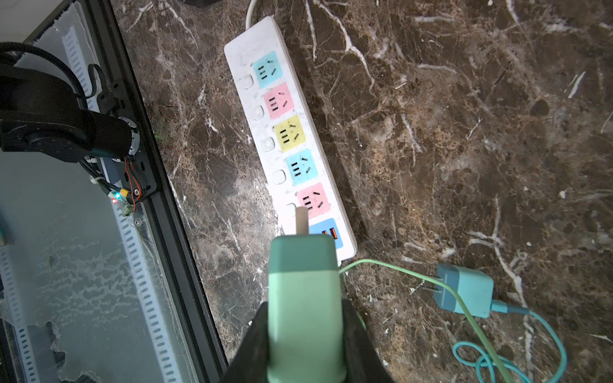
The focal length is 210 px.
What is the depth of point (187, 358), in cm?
34.0
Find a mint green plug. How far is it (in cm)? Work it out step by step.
Pixel: (305, 310)
Opposite edges: (268, 308), (341, 308)
Apparent size = 341 − 268 = 73 px
True size ≈ 2.6 cm
Distance from the camera = focal length × true size / apparent size = 210 × 2.6 / 73 = 7.5 cm
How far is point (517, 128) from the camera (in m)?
0.230
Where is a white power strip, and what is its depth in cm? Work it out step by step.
Pixel: (286, 138)
Opposite edges: (258, 155), (317, 134)
Apparent size = √((317 − 258)² + (155 − 134)²) = 63 px
True size ≈ 7.9 cm
Distance from the camera = focal length × true size / apparent size = 210 × 7.9 / 63 = 26.3 cm
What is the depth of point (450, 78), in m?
0.247
